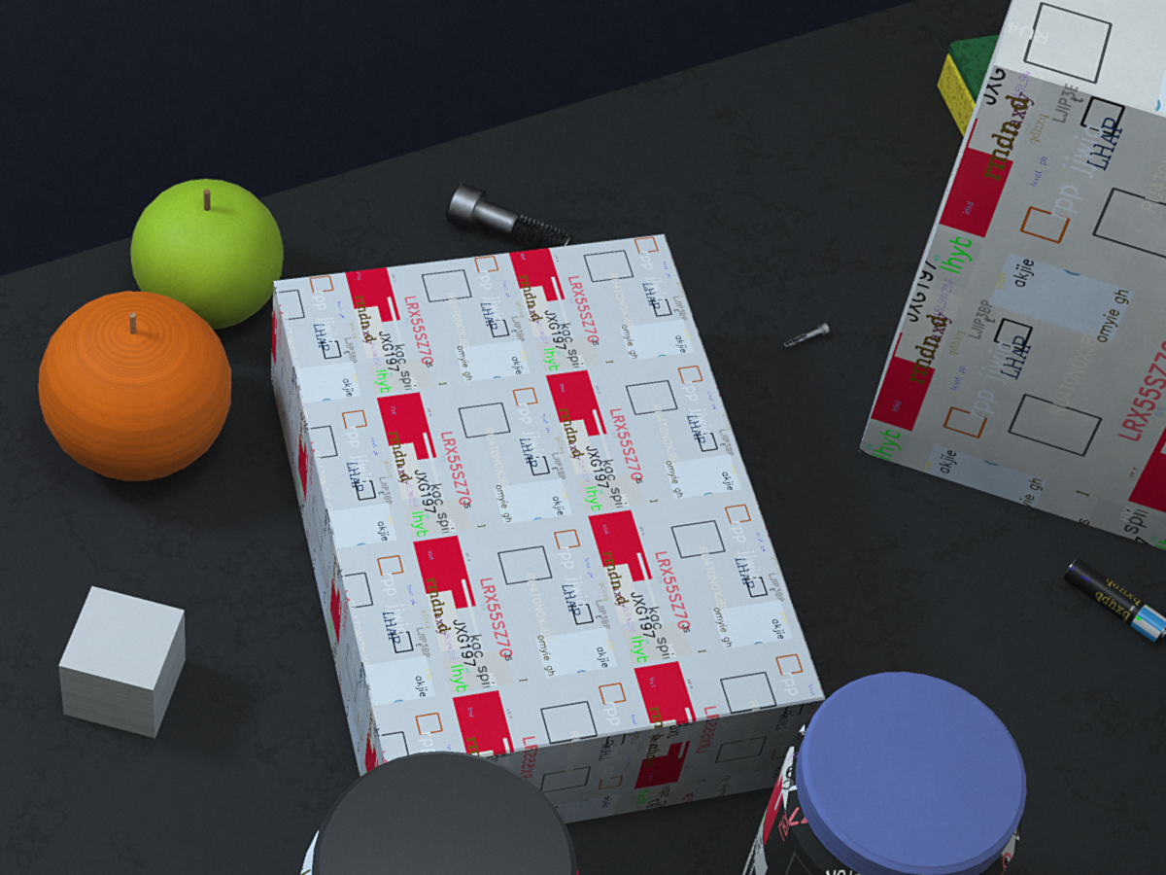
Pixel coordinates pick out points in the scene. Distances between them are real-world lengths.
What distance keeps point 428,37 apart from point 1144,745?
0.673 m

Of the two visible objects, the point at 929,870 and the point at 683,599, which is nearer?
the point at 929,870

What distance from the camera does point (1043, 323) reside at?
0.940 m

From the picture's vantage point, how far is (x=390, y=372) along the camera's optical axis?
37.33 inches

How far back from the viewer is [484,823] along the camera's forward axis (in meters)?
0.743

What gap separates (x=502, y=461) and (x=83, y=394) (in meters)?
0.159

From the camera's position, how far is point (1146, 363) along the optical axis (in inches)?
37.01

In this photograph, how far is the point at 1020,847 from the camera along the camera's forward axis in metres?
0.933

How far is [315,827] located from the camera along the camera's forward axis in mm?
905

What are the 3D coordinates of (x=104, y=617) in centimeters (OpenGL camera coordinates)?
(-17.3, -6.5, -90.5)

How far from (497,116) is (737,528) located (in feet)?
2.192

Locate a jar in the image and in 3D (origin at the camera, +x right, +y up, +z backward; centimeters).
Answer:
(895, 786), at (10.1, -11.3, -81.4)

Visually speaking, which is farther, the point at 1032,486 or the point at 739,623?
the point at 1032,486

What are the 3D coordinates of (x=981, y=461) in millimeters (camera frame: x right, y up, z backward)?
(161, -10, -1013)

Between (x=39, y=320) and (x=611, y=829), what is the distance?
1.046ft

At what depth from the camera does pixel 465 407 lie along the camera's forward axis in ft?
3.093

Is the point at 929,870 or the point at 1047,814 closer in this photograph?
the point at 929,870

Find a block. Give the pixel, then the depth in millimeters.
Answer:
(122, 661), 896 millimeters

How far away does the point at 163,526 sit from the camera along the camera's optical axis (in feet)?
3.190
